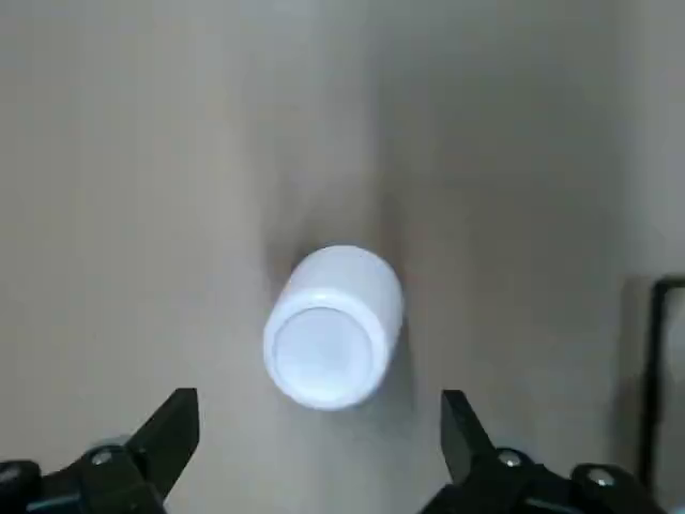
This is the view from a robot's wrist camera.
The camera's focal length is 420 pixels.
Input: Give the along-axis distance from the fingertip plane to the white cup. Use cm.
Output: 2.7
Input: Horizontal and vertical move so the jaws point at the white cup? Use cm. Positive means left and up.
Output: [-0.3, 1.8]
